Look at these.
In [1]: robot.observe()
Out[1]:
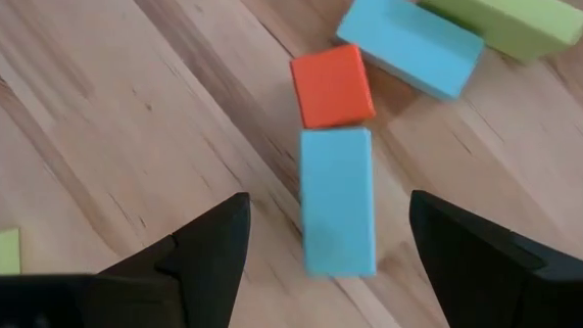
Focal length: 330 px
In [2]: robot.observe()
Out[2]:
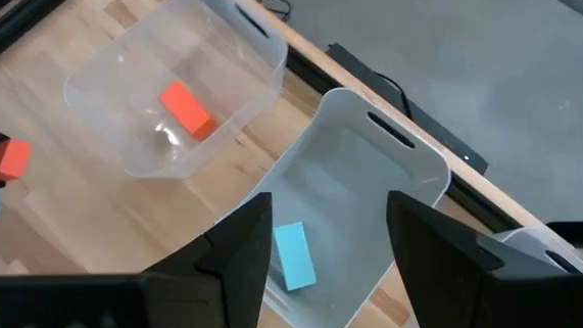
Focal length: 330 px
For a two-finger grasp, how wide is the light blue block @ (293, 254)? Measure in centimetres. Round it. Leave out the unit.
3
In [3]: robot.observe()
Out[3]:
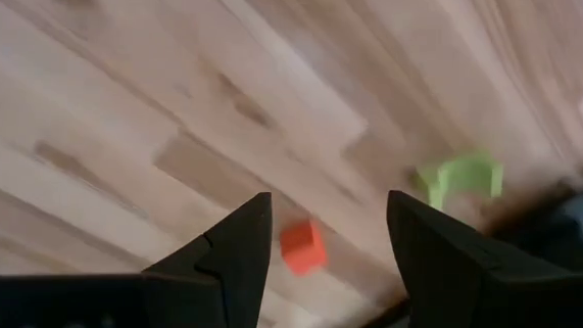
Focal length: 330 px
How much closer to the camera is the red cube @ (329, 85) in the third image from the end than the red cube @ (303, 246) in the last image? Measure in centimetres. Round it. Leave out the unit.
13
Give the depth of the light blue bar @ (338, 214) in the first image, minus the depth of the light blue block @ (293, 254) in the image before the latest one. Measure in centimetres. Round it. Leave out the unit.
-19
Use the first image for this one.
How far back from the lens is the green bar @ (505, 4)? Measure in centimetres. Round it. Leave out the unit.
13
